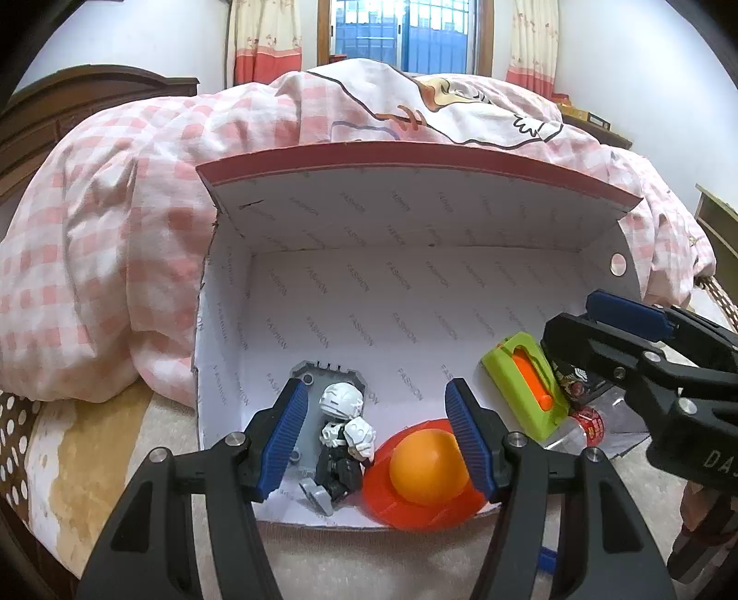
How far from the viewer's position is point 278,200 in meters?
0.138

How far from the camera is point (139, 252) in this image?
5.31 inches

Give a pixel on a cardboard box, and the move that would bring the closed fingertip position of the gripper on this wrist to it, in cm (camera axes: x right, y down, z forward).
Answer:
[415,296], offset (2.7, -4.3, 5.2)

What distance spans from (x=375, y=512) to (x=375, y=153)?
163mm

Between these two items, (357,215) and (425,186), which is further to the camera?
(357,215)

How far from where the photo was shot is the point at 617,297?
4.68 inches

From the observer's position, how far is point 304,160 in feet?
0.372

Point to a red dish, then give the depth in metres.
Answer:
(386,496), 0.110 metres

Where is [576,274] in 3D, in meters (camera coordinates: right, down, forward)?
(0.173, -0.030, 0.197)

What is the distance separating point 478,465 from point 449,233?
15.2cm

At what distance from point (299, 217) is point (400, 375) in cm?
11.2

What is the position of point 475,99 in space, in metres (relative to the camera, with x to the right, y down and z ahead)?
(0.120, -0.251, 0.253)

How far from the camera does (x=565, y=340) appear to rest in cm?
9.6

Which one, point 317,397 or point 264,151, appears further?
point 317,397

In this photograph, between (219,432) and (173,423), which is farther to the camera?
(173,423)

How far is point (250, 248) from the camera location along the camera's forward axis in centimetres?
18.0

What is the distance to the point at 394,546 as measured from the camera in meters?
0.119

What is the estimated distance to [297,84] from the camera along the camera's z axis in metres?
0.171

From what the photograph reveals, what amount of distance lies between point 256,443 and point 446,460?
0.082 metres
